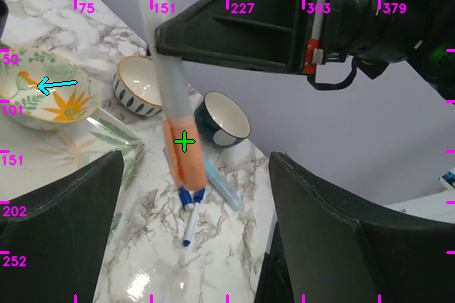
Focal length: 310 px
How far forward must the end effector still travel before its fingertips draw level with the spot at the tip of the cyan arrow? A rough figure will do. 8in
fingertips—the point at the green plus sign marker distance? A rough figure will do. 1in
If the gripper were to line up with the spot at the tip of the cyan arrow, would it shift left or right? Left
